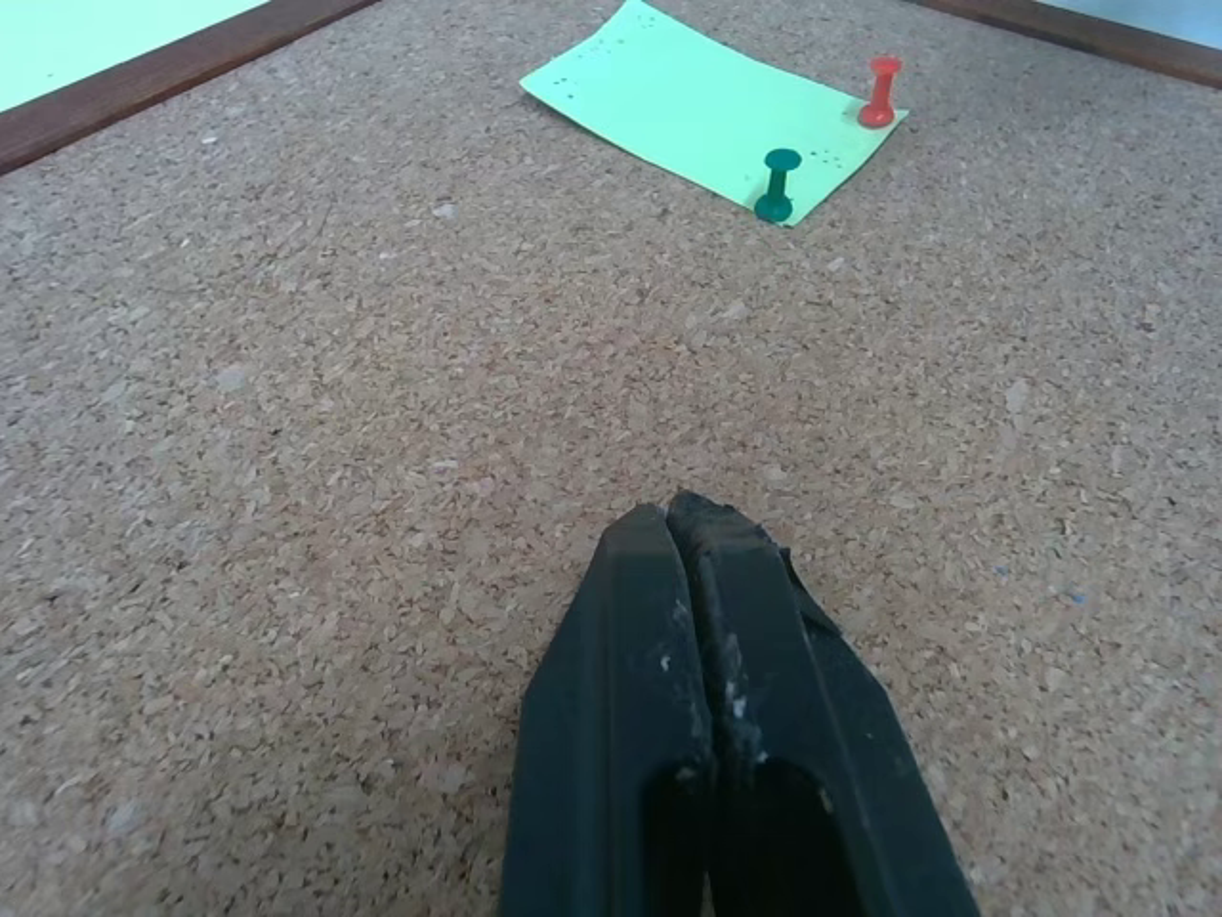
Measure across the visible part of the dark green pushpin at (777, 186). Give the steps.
True span: about 1.5 cm
Endpoints: (771, 220), (784, 150)
Apparent span = sqrt((784 - 771)^2 + (220 - 150)^2) = 71 px
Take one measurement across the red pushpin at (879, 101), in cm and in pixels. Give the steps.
True span: about 1.6 cm
Endpoints: (873, 126), (891, 56)
Apparent span = sqrt((891 - 873)^2 + (126 - 56)^2) = 72 px
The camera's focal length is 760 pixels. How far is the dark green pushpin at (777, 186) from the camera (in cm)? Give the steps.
Distance = focal length * true span / apparent span = 760 * 1.5 / 71 = 16.1 cm
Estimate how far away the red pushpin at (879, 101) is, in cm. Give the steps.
Distance = focal length * true span / apparent span = 760 * 1.6 / 72 = 16.9 cm
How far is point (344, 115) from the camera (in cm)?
17.0
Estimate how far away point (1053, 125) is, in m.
0.18
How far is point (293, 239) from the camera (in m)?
0.14
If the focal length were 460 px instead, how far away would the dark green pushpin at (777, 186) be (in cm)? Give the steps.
Distance = focal length * true span / apparent span = 460 * 1.5 / 71 = 9.7 cm
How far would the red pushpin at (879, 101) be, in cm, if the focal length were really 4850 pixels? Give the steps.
Distance = focal length * true span / apparent span = 4850 * 1.6 / 72 = 107.8 cm
